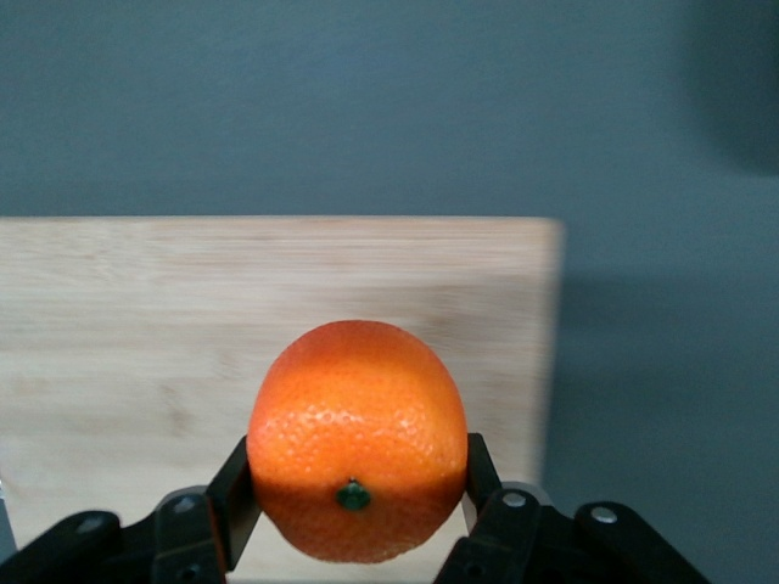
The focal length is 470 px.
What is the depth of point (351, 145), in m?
0.245
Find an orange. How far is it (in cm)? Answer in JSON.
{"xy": [358, 434], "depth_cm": 12.0}
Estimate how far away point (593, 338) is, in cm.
27.2
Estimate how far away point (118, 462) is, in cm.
28.6
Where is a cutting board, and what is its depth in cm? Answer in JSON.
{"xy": [144, 327], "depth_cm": 26.1}
